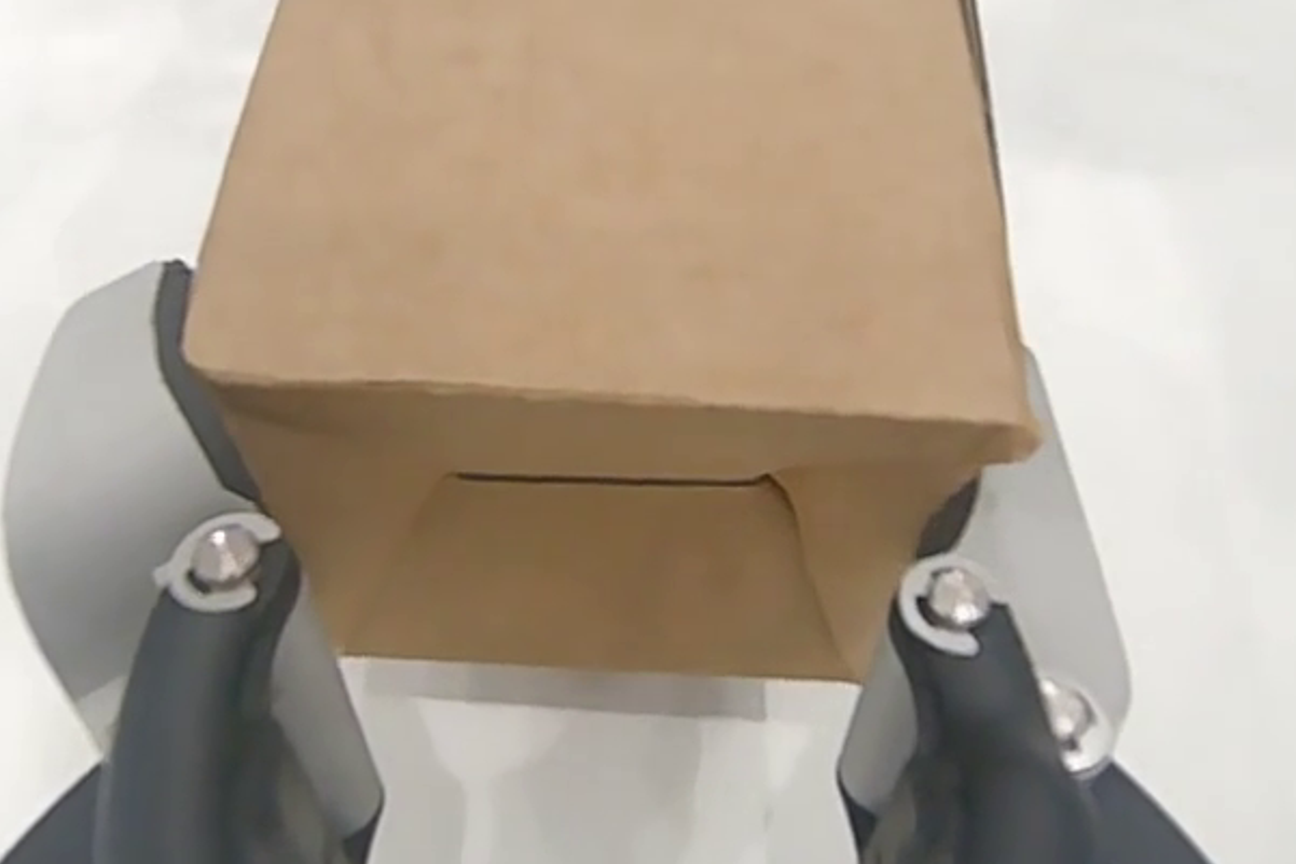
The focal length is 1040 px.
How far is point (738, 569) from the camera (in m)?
0.119
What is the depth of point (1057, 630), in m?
0.090
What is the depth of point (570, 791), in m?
0.167
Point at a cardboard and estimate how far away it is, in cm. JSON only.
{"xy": [600, 328], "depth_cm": 9.6}
